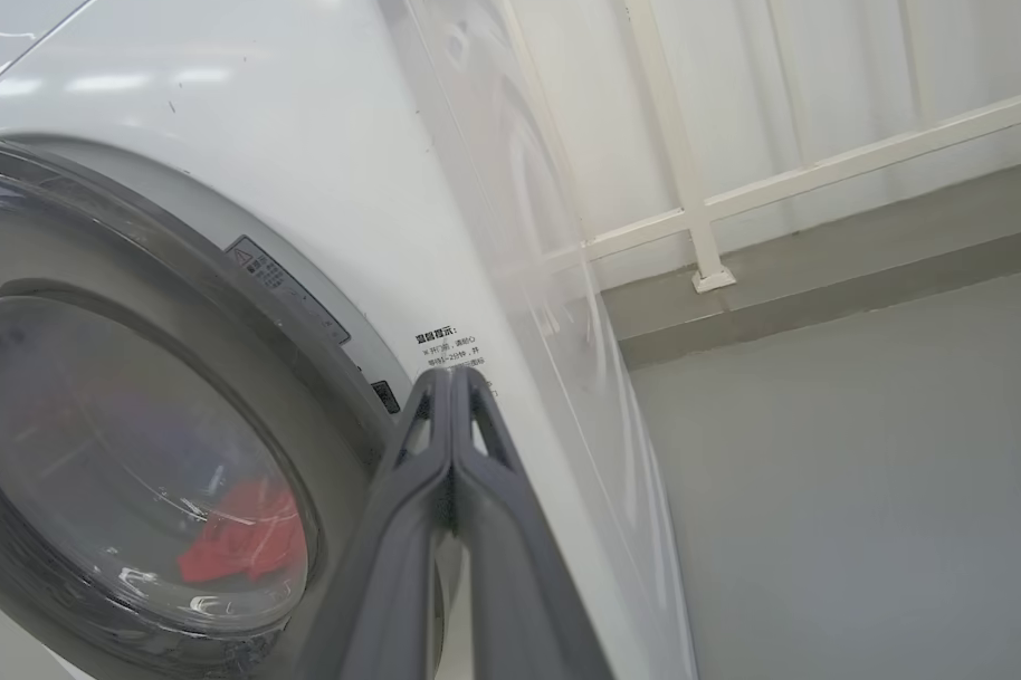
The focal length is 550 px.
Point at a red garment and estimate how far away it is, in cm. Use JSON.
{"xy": [253, 534], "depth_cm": 48.4}
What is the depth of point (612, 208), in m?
1.168
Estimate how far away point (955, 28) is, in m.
0.890
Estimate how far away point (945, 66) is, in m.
0.916
